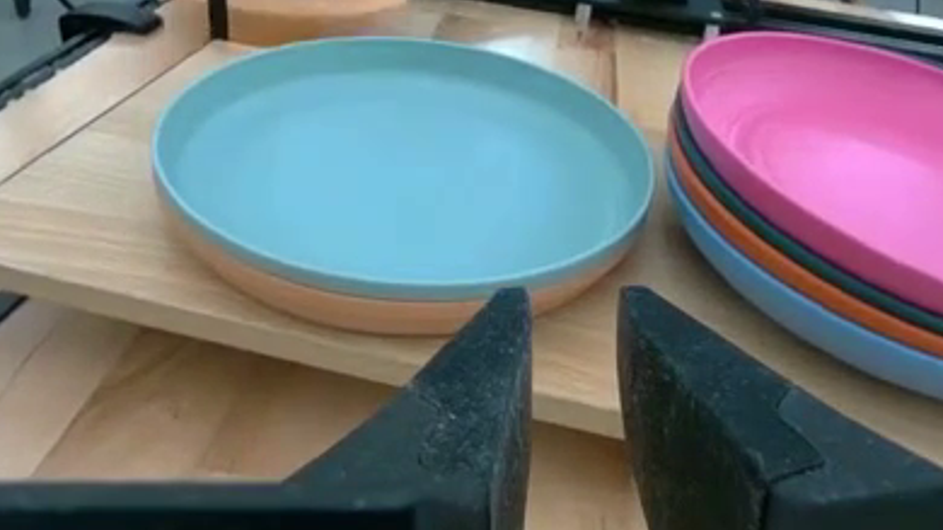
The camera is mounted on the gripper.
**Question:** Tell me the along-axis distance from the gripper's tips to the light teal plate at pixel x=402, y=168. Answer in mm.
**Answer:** ~210 mm

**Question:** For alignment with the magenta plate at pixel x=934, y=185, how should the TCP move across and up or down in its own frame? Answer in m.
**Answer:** 0.17 m to the right; 0.06 m down

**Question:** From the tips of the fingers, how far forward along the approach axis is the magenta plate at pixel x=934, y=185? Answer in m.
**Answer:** ~0.21 m

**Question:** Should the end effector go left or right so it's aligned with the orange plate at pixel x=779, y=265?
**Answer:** Right

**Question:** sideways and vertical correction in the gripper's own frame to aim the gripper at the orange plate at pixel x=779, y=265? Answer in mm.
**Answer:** 70 mm to the right; 50 mm down

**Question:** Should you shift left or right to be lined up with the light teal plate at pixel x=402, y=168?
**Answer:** Left

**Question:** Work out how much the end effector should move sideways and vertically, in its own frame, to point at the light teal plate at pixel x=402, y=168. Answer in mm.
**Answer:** 54 mm to the left; 55 mm down

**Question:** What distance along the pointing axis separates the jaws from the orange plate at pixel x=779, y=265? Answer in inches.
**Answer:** ~4 in

